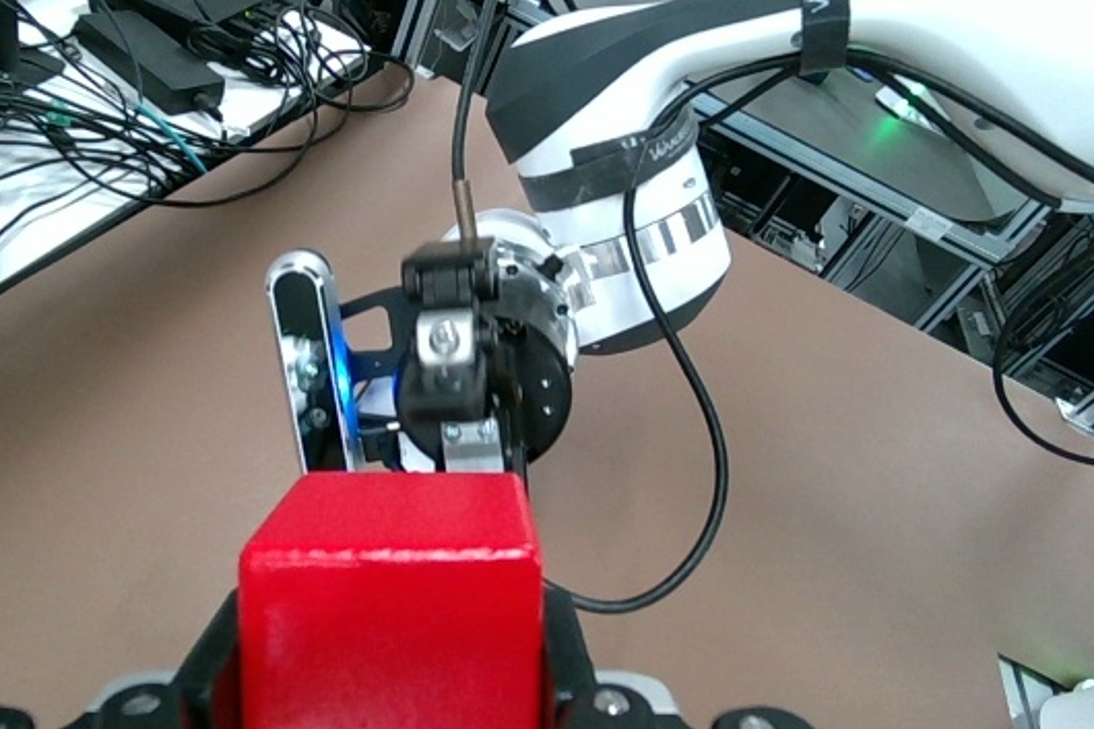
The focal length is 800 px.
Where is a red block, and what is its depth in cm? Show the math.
Location: (391, 661)
Edge pixels: (240, 643), (541, 643)
Size in the image = 541 - 240 = 301 px
Real size ≈ 5.0 cm
Depth = focal length * real size / size in the image = 800 * 5.0 / 301 = 13.3 cm
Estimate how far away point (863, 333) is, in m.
1.193
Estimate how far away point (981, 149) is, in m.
0.427
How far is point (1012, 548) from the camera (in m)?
0.913
